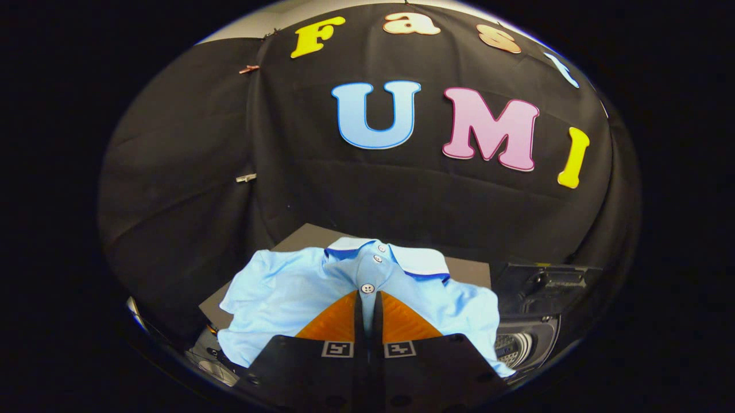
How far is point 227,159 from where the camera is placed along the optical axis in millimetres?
661

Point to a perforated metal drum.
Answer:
(509, 350)

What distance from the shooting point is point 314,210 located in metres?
0.908

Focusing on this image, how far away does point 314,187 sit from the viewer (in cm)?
83.6

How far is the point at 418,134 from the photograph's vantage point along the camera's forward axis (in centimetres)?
60.4

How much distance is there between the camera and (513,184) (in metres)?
0.578

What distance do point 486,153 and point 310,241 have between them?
2.175 ft

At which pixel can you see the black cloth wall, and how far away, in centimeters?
(287, 172), 83.2 centimeters

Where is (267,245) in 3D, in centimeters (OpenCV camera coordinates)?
(-63.8, 25.2, 97.5)

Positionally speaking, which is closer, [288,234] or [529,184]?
[529,184]

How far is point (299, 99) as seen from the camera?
2.043 feet

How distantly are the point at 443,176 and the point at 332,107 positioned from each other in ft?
1.770

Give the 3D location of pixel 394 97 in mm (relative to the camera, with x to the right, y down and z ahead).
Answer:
(80, -468, 546)

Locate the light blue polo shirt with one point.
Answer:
(287, 292)

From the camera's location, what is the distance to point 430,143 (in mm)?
607

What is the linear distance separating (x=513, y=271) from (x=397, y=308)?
1.049 meters

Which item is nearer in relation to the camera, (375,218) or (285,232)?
(375,218)

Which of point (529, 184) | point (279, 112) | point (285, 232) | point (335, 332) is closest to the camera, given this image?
point (335, 332)

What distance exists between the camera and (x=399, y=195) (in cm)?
74.7

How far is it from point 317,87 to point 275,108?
26.0 centimetres
